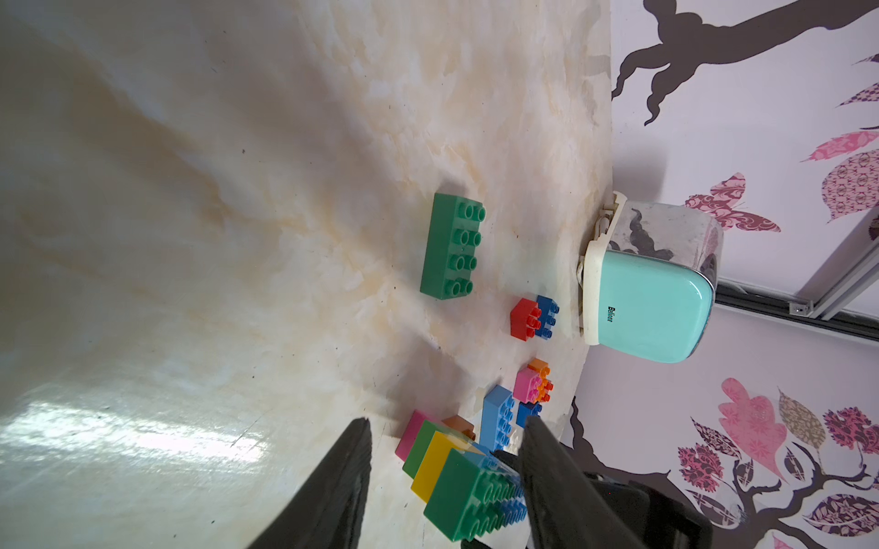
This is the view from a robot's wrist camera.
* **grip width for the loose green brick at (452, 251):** 34 millimetres
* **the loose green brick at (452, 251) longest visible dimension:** 62 millimetres
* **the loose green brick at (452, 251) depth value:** 196 millimetres
